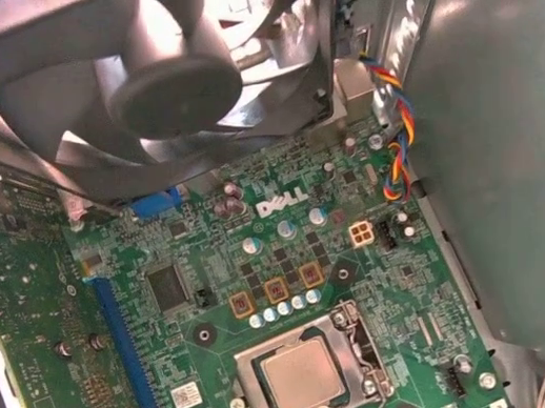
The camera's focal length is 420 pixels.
range the cpu at (x=300, y=376) to the motherboard at (x=205, y=305) ... 5.9 cm
gripper opening for the cpu at (x=300, y=376) ... 3.2 cm
the fan at (x=163, y=85) z distance from camera ... 10.4 cm
